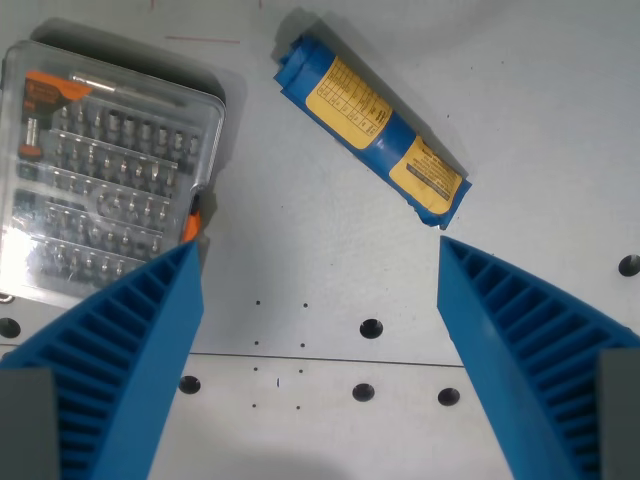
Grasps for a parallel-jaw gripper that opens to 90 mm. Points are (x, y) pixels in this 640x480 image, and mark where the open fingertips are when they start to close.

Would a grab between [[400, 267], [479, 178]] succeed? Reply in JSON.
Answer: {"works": false, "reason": "slips"}

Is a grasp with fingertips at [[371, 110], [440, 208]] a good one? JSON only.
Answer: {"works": false, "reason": "too_narrow"}

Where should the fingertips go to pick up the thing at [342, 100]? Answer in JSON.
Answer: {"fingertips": [[343, 165], [407, 95]]}

